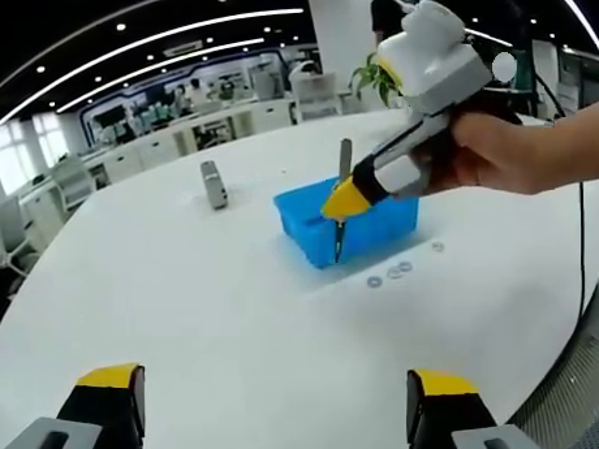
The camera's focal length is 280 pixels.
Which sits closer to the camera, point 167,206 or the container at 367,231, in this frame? the container at 367,231
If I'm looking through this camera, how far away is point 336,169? 0.577 m
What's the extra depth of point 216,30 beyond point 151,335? 3.961 m
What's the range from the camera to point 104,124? 4.184 m
